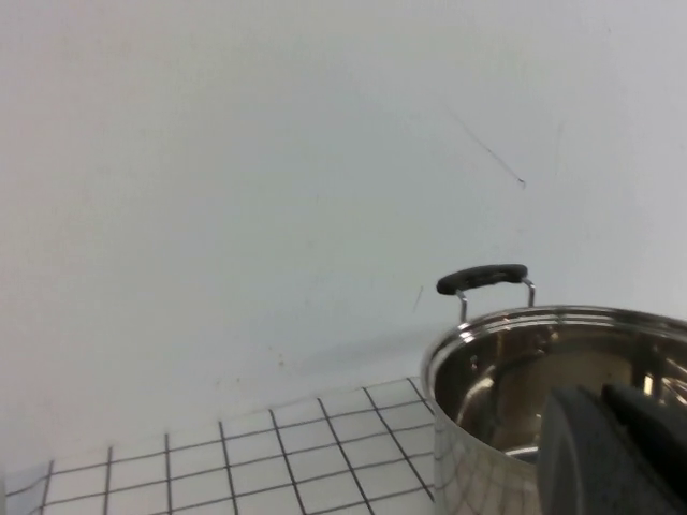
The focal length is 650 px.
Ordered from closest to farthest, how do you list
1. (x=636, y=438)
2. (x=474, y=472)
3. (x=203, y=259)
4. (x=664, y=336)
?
(x=636, y=438)
(x=474, y=472)
(x=664, y=336)
(x=203, y=259)

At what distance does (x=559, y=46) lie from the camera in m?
0.623

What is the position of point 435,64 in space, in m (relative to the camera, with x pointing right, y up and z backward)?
(0.086, 0.181, -0.584)

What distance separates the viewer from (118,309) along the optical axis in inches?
21.75

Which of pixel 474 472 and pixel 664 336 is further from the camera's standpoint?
pixel 664 336

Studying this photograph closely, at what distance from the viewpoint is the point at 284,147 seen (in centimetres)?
55.8

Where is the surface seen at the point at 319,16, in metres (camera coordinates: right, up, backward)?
(-0.017, 0.204, -0.533)

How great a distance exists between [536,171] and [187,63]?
1.179 ft

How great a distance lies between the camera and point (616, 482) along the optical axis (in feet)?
0.259

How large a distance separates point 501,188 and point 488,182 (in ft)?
0.056

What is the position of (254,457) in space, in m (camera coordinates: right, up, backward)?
(-0.073, -0.165, -0.560)

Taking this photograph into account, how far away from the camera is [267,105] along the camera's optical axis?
54.1 centimetres

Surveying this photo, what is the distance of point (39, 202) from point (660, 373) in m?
0.482

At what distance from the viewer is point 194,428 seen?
1.985 ft

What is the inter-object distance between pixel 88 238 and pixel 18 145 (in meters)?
0.086

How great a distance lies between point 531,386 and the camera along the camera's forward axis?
1.658ft

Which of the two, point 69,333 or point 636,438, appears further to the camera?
point 69,333

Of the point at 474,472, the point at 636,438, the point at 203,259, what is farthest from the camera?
the point at 203,259

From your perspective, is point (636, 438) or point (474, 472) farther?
point (474, 472)

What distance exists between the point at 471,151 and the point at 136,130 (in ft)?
1.012

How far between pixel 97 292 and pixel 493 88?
400 millimetres

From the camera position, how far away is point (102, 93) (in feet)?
1.622

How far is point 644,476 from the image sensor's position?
0.080m
